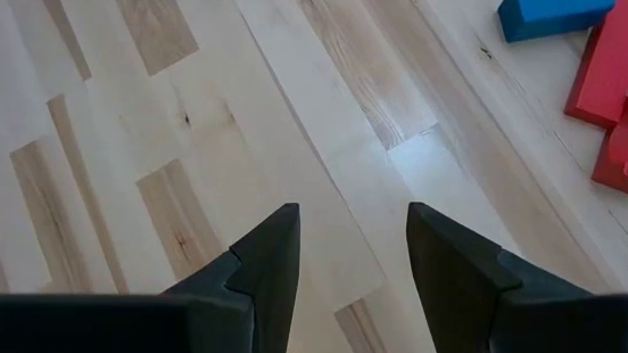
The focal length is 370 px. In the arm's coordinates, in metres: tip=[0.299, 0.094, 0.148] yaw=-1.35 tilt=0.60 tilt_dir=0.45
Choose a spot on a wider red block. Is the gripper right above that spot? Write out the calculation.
Wider red block: pixel (609, 67)
Where the gripper would land: (364, 232)
Offset right in the picture ≈ 0.167 m
Offset up in the picture ≈ 0.108 m
Picture right, in the arm's axes = (cos(yaw), sin(yaw)) = (cos(-1.35), sin(-1.35)) = (0.219, -0.976)
Picture up, in the arm's axes = (-sin(yaw), cos(yaw)) = (0.976, 0.219)
Move = offset right * picture right + offset up * picture up = 0.167 * (0.219, -0.976) + 0.108 * (0.976, 0.219) = (0.142, -0.139) m
Target = tip + move = (0.299, 0.094) + (0.142, -0.139) = (0.441, -0.045) m
Length of the move = sqrt(0.142^2 + (-0.139)^2) = 0.199 m
Lined up (within 0.02 m)? 0.199 >= 0.02, so no
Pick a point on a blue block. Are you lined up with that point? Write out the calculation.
Blue block: pixel (560, 5)
Where the gripper would land: (364, 232)
Offset right in the picture ≈ 0.134 m
Offset up in the picture ≈ 0.147 m
Picture right, in the arm's axes = (cos(yaw), sin(yaw)) = (cos(-1.35), sin(-1.35)) = (0.219, -0.976)
Picture up, in the arm's axes = (-sin(yaw), cos(yaw)) = (0.976, 0.219)
Move = offset right * picture right + offset up * picture up = 0.134 * (0.219, -0.976) + 0.147 * (0.976, 0.219) = (0.173, -0.099) m
Target = tip + move = (0.299, 0.094) + (0.173, -0.099) = (0.472, -0.005) m
Length of the move = sqrt(0.173^2 + (-0.099)^2) = 0.199 m
Lined up (within 0.02 m)? 0.199 >= 0.02, so no
